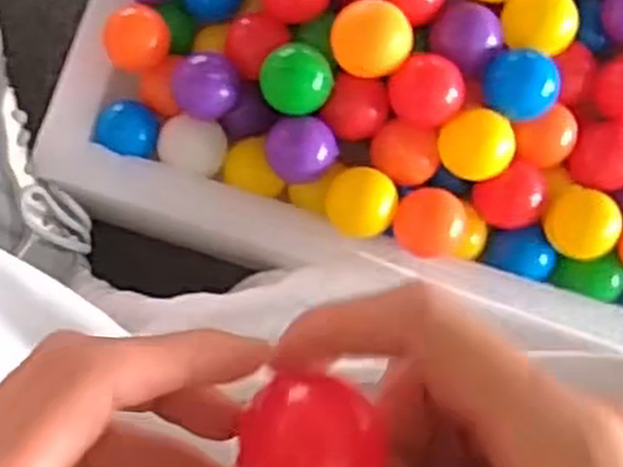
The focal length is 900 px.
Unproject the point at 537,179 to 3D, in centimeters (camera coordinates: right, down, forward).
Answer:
(11.8, -2.8, 50.0)

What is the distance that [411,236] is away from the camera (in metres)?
0.487

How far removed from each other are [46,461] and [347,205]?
310mm

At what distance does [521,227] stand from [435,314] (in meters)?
0.311

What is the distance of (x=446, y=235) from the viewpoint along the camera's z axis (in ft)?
1.583

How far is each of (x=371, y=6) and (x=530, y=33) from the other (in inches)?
3.49

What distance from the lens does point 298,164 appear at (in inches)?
18.86

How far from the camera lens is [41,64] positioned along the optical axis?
56.1cm

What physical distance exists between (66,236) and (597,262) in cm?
29.0

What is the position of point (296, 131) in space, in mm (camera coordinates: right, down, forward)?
(-9, -54, 479)

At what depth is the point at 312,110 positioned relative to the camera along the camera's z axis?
0.478 meters

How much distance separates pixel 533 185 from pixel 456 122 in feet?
0.178

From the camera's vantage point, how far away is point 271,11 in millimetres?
486

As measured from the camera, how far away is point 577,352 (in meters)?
0.424

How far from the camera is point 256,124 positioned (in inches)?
19.91

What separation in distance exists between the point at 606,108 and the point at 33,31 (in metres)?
0.349

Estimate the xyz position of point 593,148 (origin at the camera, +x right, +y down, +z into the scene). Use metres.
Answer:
(0.152, -0.046, 0.520)

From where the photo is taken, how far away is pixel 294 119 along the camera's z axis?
0.480 metres
